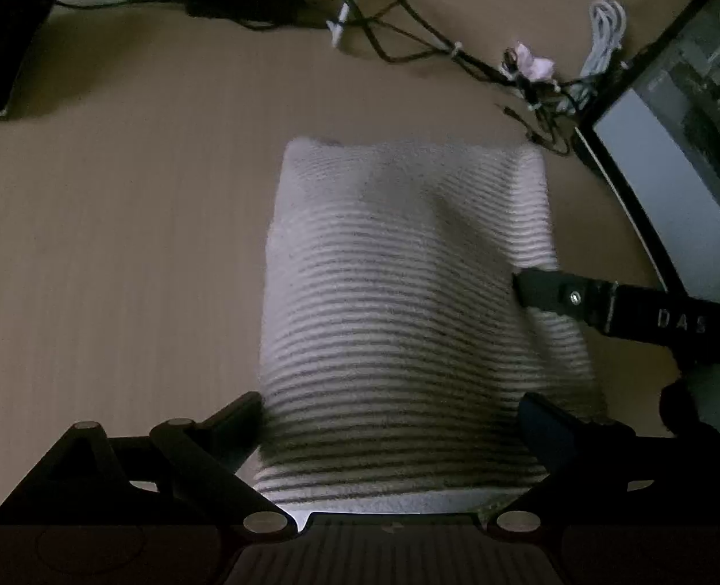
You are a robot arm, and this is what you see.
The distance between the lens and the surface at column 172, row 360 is 17.5 centimetres.
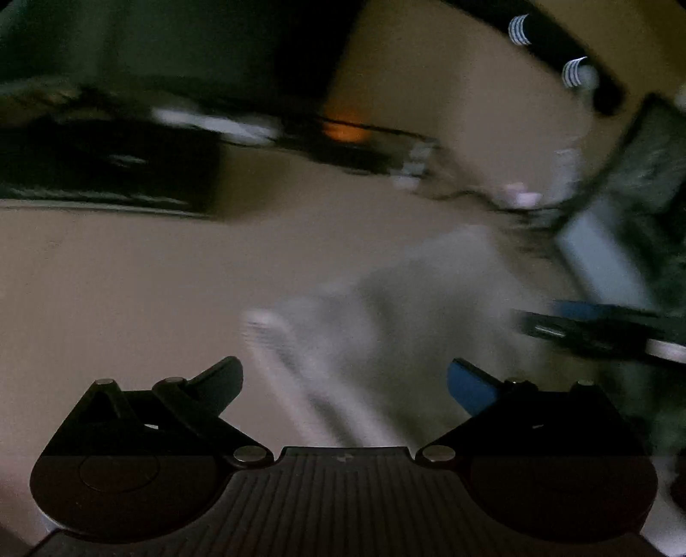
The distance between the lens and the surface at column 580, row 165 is 48.1 centimetres.
